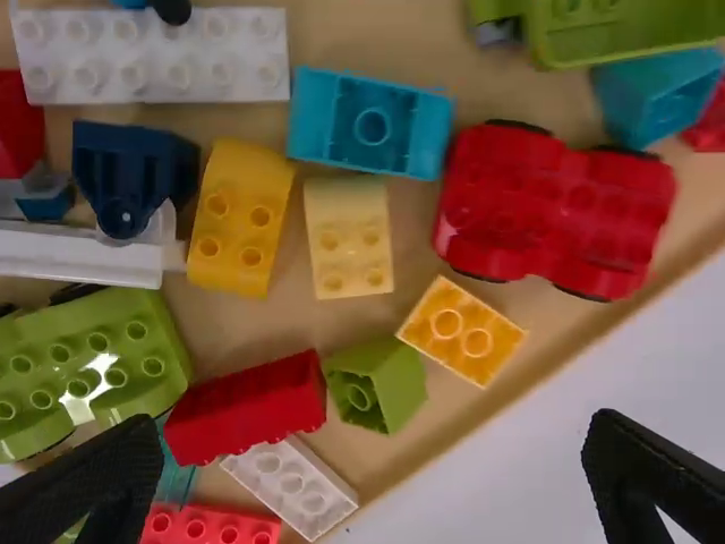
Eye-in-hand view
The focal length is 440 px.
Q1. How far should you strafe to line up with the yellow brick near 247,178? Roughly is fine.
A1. 5cm left

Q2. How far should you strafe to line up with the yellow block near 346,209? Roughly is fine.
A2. 1cm left

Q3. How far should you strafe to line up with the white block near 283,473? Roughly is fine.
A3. 4cm left

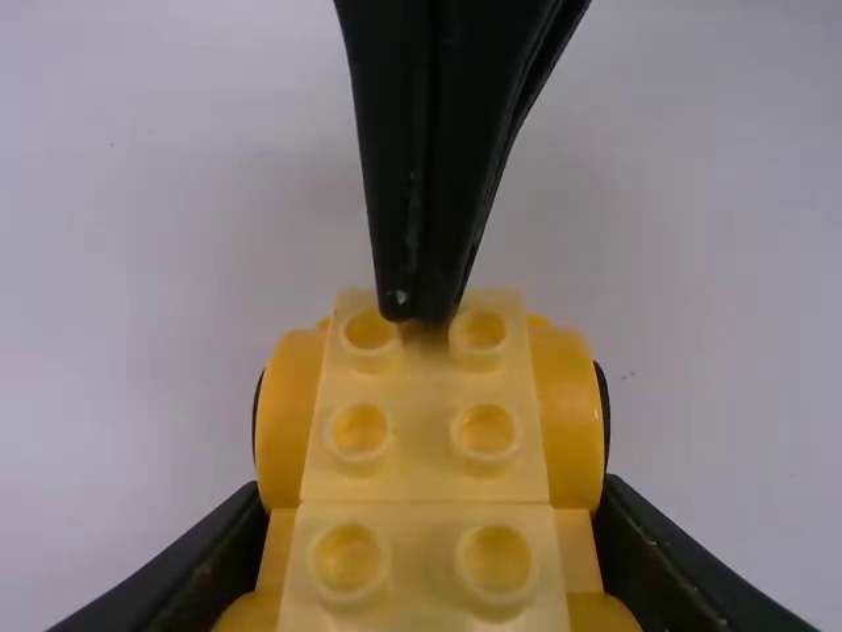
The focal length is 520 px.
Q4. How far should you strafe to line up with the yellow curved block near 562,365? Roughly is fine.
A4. 2cm right

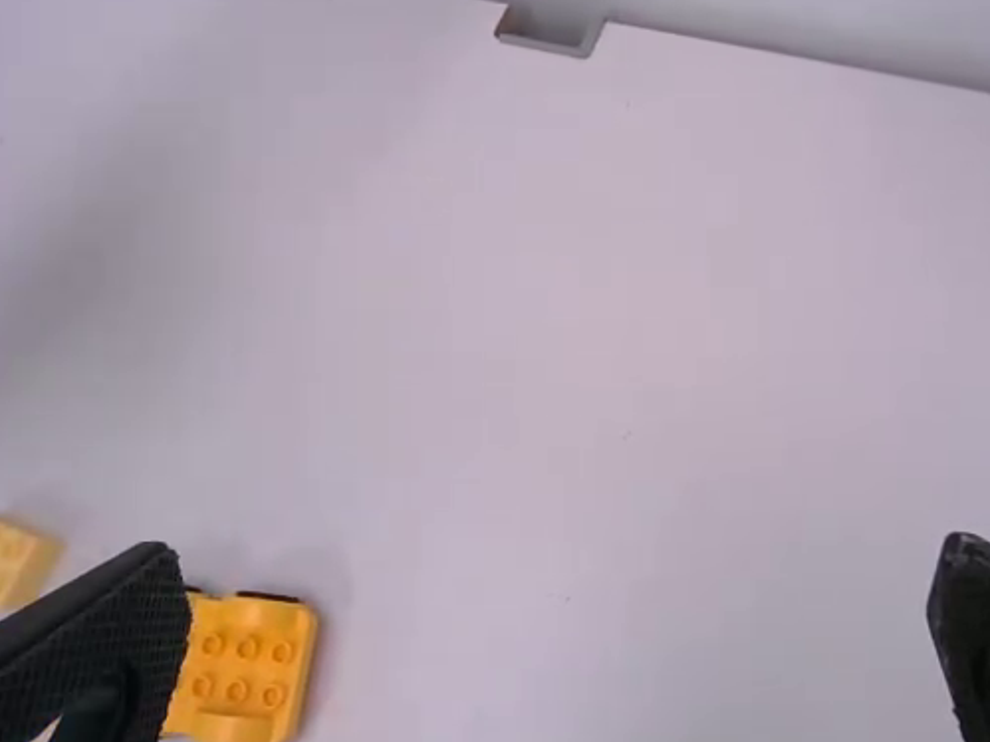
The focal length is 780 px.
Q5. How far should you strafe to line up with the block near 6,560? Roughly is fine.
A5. 25cm left

